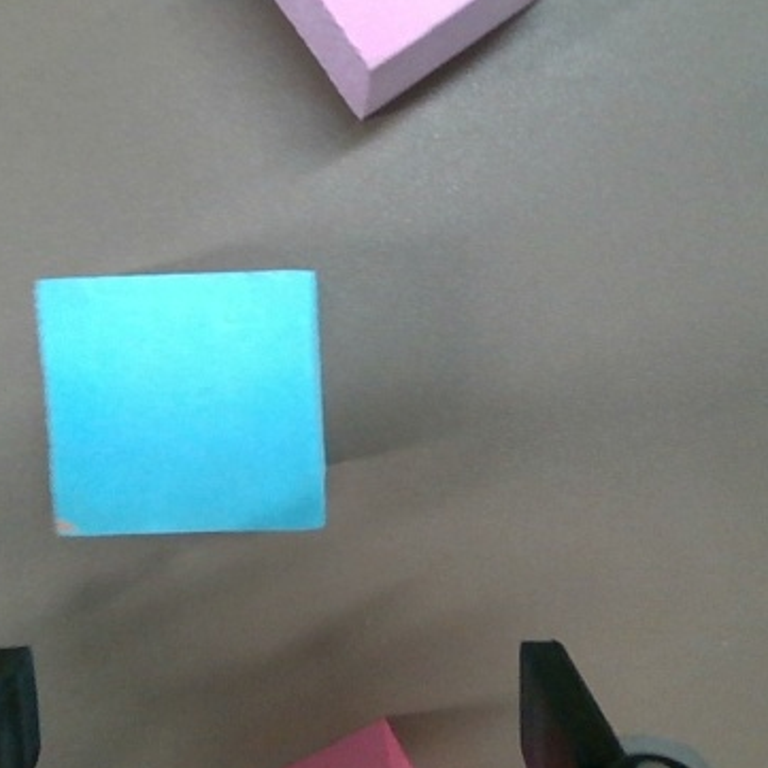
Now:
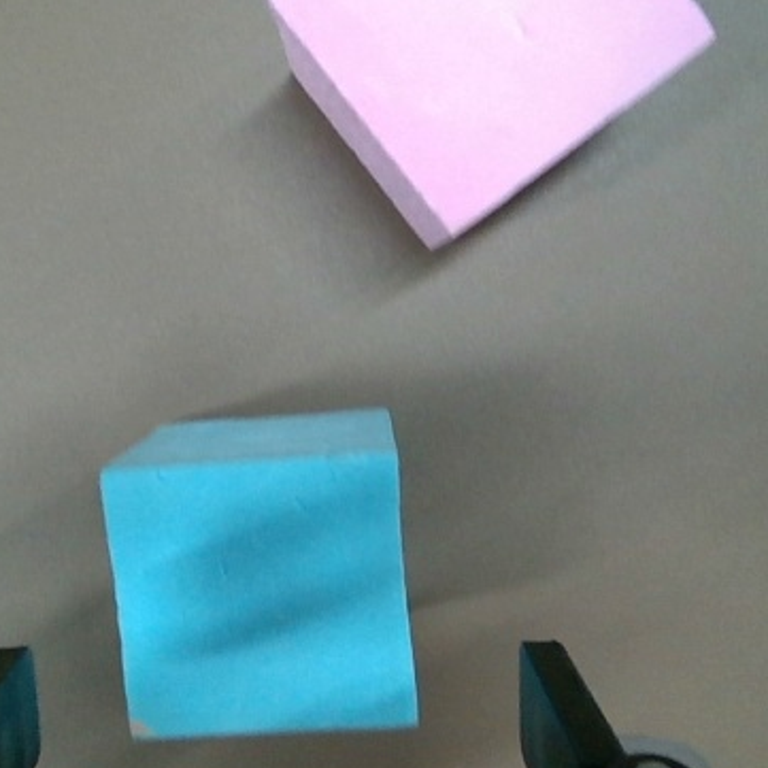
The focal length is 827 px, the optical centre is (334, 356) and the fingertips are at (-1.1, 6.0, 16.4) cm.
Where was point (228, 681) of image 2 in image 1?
[150, 487]
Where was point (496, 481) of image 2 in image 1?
[414, 344]
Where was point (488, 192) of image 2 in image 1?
[405, 31]
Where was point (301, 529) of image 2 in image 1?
[222, 339]
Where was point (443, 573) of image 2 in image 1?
[363, 429]
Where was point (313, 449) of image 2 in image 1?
[236, 271]
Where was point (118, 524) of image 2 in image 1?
[50, 326]
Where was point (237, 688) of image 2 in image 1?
[158, 493]
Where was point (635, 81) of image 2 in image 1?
out of view
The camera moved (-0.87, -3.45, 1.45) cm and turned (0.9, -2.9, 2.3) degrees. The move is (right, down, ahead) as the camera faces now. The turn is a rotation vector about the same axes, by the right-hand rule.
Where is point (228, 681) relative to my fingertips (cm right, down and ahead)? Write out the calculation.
Match in image 1: (150, 487)
Lens distortion: small
Without the rotation = (150, 487) rotated by (-0.9, 2.9, -2.3) degrees = (199, 505)
Disparity in y = 505 − 681 = -176 px
Pixels from centre = 505 − 356 = 149 px
Depth = (focal length × move down − pixels from centre × move ahead) / disparity = (827 × (-3.45) − 149 × 1.45) / (-176) = (-2853.15 − 216.05) / (-176) = -3069.2 / (-176) = 17.4 cm
Right of the camera = (x − centre x) × depth / focal length = (228 − 334) × 17.4 / 827 = -2.2 cm
Down from the camera = (y − centre y) × depth / focal length = (681 − 356) × 17.4 / 827 = 6.8 cm
Offset = (right, down, depth) − fingertips = (-2.2, 6.8, 17.4) − (-1.1, 6.0, 16.4) = (-1.1, 0.8, 1.0) cm
Between the fingers? maybe
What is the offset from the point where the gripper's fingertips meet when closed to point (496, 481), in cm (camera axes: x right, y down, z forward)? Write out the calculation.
Match in image 1: (414, 344)
Lens distortion: small
Without the rotation = (414, 344) rotated by (-0.9, 2.9, -2.3) degrees = (456, 353)
Disparity in y = 353 − 481 = -128 px
Pixels from centre = 353 − 356 = -3 px
Depth = (focal length × move down − pixels from centre × move ahead) / disparity = (827 × (-3.45) − (-3) × 1.45) / (-128) = (-2853.15 − (-4.35)) / (-128) = -2848.8 / (-128) = 22.3 cm
Right of the camera = (x − centre x) × depth / focal length = (496 − 334) × 22.3 / 827 = 4.4 cm
Down from the camera = (y − centre y) × depth / focal length = (481 − 356) × 22.3 / 827 = 3.4 cm
Offset = (right, down, depth) − fingertips = (4.4, 3.4, 22.3) − (-1.1, 6.0, 16.4) = (5.5, -2.6, 5.9) cm
Between the fingers? no
